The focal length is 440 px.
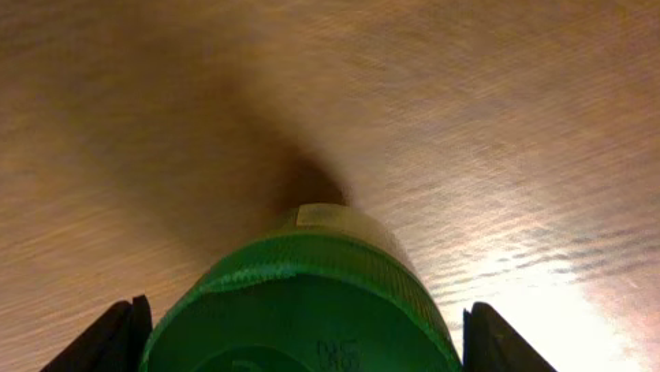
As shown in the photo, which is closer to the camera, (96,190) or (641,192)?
(96,190)

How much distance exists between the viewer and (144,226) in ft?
0.561

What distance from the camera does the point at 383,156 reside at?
0.571 ft

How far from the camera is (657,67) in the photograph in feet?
0.580

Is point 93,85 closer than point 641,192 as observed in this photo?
Yes

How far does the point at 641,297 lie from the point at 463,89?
0.392 ft

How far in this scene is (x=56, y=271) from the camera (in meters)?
0.172

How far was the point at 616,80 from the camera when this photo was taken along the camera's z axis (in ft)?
0.578

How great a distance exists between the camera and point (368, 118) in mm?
170

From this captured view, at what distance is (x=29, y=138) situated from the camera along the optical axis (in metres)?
0.159

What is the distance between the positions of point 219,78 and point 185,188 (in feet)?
0.145

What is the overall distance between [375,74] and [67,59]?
4.49 inches

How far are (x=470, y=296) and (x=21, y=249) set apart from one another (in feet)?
0.604

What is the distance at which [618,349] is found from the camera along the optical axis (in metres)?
0.204

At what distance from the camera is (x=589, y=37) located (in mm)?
172

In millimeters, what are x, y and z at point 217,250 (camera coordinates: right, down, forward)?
(-45, 26, 176)

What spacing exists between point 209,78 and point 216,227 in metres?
0.058

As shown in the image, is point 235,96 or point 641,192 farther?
point 641,192

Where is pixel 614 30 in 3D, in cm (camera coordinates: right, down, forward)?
(10.6, -5.8, 17.2)

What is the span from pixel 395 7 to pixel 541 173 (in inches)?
3.42

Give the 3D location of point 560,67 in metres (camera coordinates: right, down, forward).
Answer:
(0.087, -0.045, 0.173)
